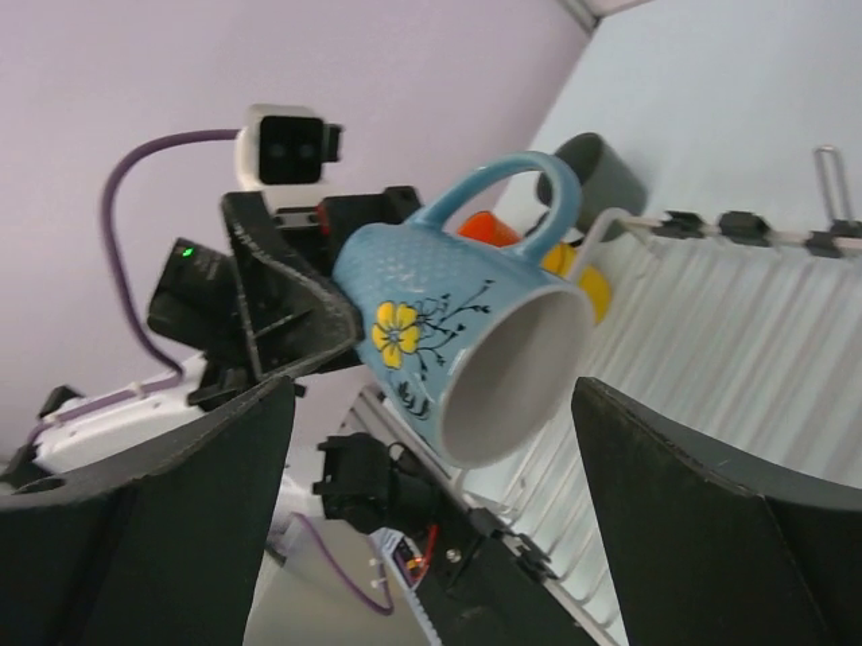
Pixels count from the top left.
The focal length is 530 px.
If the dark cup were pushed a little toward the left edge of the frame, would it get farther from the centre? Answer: No
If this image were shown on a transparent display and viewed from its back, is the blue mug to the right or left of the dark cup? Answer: Right
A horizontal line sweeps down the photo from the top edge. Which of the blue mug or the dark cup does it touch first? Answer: The dark cup
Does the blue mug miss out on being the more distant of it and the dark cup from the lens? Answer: Yes
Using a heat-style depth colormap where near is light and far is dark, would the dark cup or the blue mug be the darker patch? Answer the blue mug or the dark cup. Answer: The dark cup
